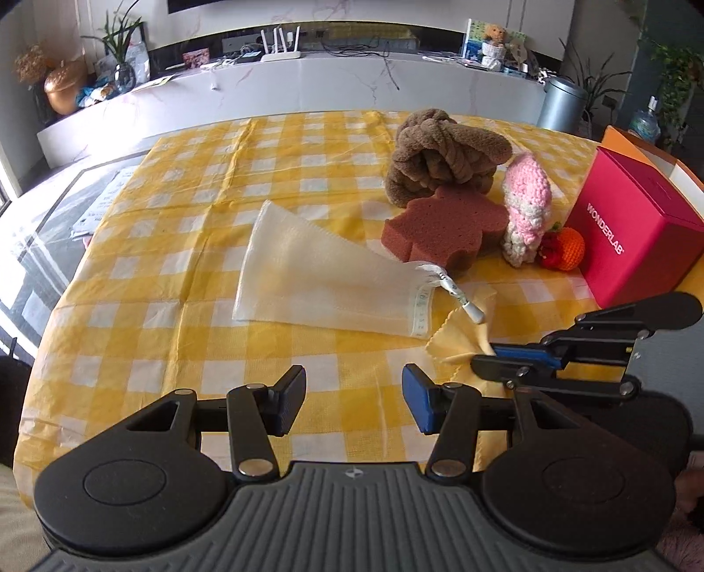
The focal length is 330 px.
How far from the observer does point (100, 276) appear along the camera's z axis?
0.855ft

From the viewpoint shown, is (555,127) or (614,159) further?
(555,127)

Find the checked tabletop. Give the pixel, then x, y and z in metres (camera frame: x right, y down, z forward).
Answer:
(185, 273), at (-0.149, -0.019, 0.264)

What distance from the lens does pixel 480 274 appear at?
0.27m

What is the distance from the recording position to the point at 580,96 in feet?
4.02

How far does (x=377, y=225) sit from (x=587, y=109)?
220.1 cm

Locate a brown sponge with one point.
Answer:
(440, 224)

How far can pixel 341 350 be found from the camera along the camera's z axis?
0.22m

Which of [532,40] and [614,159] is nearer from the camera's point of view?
[614,159]

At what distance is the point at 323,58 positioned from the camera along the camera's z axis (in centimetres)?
127.5

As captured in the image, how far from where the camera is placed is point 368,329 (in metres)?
0.23

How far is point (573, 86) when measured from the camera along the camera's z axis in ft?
4.03

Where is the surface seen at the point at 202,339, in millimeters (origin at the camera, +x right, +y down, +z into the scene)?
(-112, 34, 225)

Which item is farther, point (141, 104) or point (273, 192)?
point (141, 104)

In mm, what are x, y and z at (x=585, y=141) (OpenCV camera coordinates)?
(521, -343, 543)

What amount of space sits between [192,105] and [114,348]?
5.354 feet

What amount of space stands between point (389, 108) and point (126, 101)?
4.663ft

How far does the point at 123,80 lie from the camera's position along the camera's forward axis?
1.15 metres

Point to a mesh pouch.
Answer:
(325, 281)

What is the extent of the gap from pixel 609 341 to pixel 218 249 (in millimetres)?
308
